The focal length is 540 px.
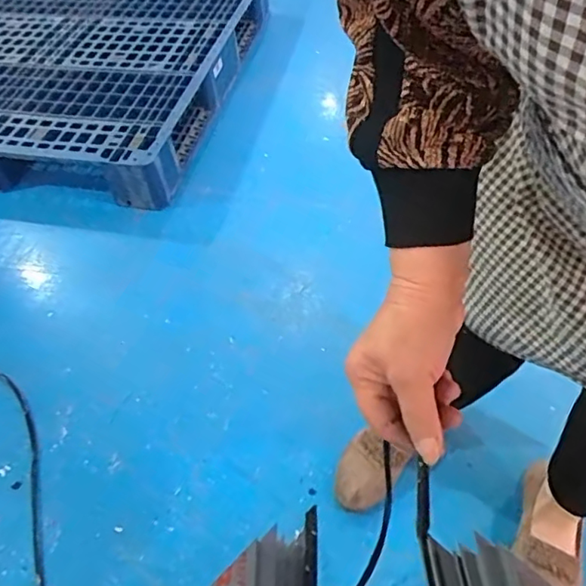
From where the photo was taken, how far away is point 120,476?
38.37 inches

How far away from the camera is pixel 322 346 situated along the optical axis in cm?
109.4

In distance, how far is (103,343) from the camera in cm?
111.1

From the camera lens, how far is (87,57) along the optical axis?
1.50 m

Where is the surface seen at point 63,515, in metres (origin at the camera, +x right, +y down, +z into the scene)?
(-0.380, 0.357, 0.940)

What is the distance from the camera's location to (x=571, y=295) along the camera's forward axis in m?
0.51

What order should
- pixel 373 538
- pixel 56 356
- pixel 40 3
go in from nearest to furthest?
pixel 373 538
pixel 56 356
pixel 40 3

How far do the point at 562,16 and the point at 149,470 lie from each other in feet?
3.11

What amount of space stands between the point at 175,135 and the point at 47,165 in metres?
0.35

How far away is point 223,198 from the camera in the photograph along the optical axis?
4.376 feet

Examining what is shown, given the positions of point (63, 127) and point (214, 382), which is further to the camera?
point (63, 127)

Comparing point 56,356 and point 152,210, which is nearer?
point 56,356

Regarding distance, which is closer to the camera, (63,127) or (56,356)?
(56,356)

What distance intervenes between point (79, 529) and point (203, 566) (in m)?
0.21

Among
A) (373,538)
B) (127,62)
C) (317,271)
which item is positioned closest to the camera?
(373,538)

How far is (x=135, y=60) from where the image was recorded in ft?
4.84

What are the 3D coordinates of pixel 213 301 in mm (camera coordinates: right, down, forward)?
(-171, 13, 1150)

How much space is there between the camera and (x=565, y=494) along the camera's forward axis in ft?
2.67

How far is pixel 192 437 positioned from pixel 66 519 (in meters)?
0.23

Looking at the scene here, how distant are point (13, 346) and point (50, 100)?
68.6 centimetres

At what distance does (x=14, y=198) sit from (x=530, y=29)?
4.812 feet

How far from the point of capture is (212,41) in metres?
1.51

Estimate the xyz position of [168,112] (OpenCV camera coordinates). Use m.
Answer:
(-0.321, -0.463, 1.310)
